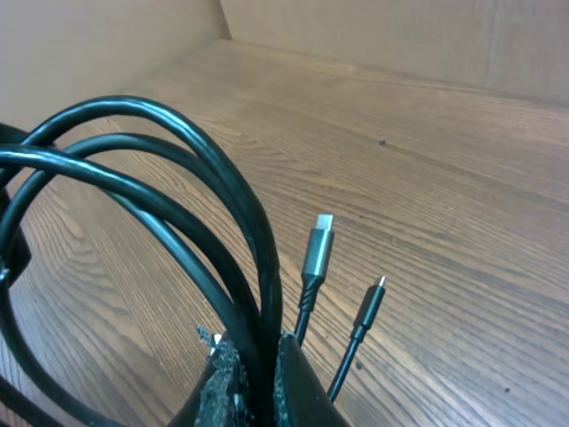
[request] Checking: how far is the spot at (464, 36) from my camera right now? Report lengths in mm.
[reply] 523 mm.
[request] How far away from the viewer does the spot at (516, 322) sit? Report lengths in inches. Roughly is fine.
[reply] 12 in.
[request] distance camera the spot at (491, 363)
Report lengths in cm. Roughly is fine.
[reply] 29 cm.
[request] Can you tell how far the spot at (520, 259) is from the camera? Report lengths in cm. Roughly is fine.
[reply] 34 cm.
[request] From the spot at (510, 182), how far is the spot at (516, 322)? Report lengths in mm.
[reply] 168 mm.
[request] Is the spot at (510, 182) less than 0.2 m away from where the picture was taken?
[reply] No.
